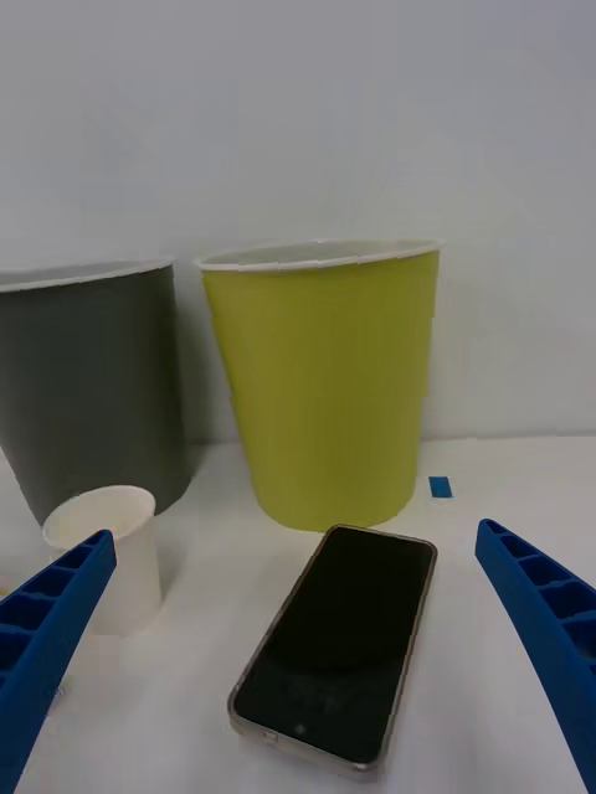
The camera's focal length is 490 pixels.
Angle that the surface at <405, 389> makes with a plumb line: 7 degrees
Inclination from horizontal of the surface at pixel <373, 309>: 80 degrees
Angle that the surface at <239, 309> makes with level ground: 82 degrees
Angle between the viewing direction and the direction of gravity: 69 degrees
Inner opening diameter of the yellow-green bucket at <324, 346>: 189 mm
